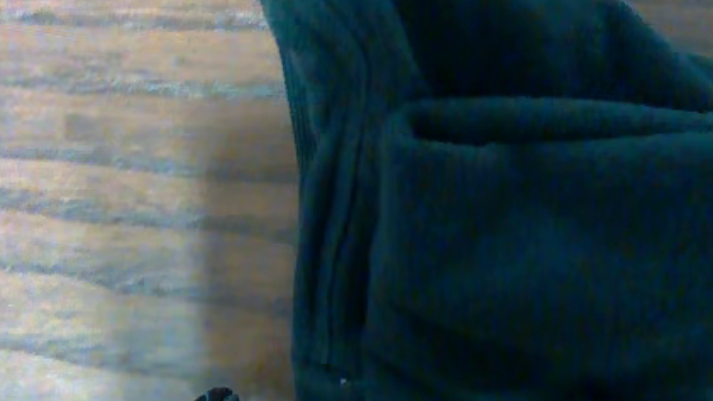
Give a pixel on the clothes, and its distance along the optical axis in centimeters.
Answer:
(622,239), 8.9 centimeters

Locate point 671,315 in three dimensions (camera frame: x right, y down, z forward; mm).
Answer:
(54, 20, 88)

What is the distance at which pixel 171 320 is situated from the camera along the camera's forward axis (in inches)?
4.09

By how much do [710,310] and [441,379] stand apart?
47mm

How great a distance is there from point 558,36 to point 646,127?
0.071 ft

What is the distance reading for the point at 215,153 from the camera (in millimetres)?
103

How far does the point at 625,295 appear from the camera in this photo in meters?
0.089

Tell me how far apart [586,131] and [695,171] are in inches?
0.73

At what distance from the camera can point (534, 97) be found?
0.094 metres

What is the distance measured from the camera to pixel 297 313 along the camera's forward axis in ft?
0.330

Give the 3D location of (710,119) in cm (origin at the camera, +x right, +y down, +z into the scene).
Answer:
(6.0, -1.4, 8.8)

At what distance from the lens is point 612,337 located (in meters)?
0.090

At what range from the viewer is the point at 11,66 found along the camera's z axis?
0.344 ft

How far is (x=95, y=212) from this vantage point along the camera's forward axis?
0.104 m
